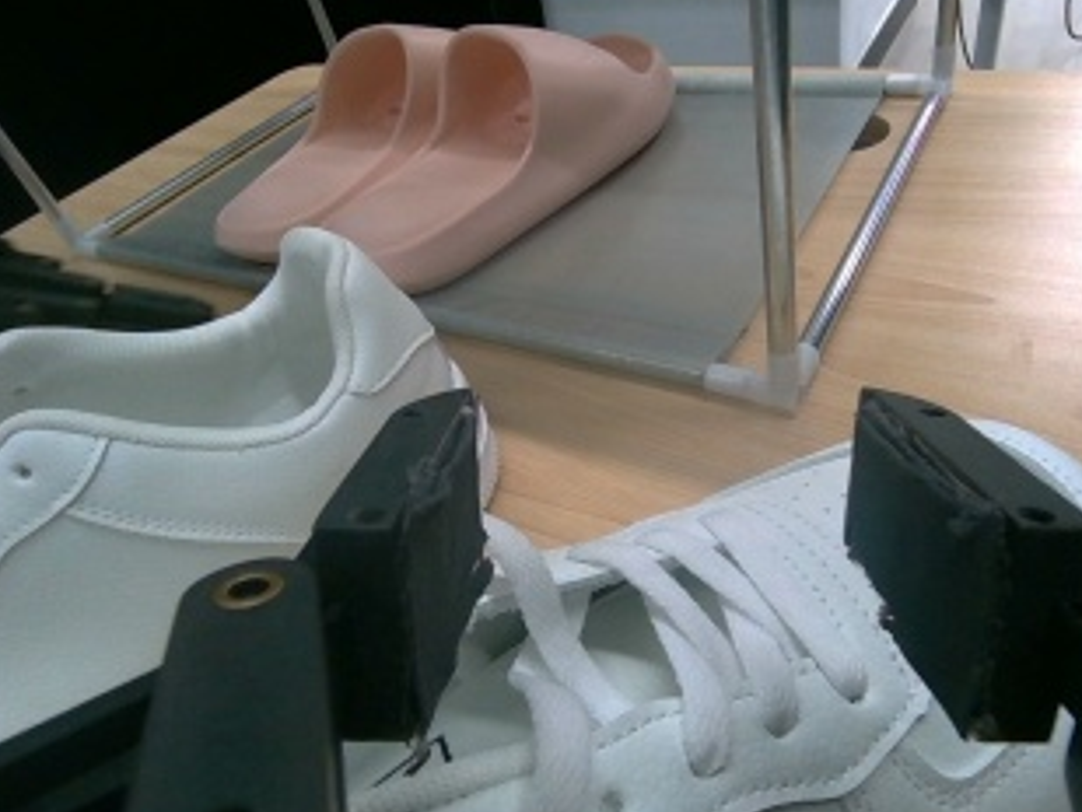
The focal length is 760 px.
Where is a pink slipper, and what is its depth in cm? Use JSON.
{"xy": [369, 131], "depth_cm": 46.5}
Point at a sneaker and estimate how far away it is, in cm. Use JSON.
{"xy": [131, 460], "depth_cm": 18.3}
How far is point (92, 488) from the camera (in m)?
0.18
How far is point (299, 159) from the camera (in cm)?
45.9
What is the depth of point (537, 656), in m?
0.13
